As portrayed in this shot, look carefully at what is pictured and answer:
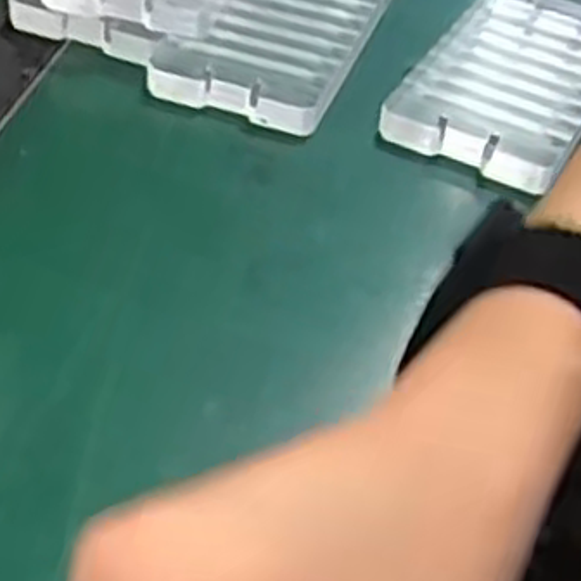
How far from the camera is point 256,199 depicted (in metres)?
0.40

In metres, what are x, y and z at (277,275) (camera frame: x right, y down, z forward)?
(-0.004, -0.005, 0.374)

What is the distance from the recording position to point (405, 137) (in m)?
0.42

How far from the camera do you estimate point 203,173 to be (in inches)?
16.04

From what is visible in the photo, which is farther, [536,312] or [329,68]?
[329,68]

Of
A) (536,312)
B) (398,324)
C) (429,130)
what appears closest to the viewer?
(536,312)

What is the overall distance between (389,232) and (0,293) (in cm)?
12.9

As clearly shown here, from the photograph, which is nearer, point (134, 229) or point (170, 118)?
point (134, 229)

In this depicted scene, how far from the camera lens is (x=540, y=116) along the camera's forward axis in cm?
42.0

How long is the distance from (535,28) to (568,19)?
0.050ft

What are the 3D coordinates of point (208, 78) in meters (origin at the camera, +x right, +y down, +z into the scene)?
(-0.030, -0.078, 0.424)

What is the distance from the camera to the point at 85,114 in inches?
16.85

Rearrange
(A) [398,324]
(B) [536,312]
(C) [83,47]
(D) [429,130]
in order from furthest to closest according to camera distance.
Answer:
1. (C) [83,47]
2. (D) [429,130]
3. (A) [398,324]
4. (B) [536,312]

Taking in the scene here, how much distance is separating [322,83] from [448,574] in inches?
11.11

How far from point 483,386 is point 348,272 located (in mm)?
179

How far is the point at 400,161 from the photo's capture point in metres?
0.41

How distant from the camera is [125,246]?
15.02 inches

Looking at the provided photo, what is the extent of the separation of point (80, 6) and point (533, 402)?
11.93 inches

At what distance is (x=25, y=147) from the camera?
407 millimetres

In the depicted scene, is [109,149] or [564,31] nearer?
[109,149]

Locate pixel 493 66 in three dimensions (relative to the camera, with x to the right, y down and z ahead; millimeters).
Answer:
(78, -86, 440)

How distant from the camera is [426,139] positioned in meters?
0.41

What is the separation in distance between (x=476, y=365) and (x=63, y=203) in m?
0.23
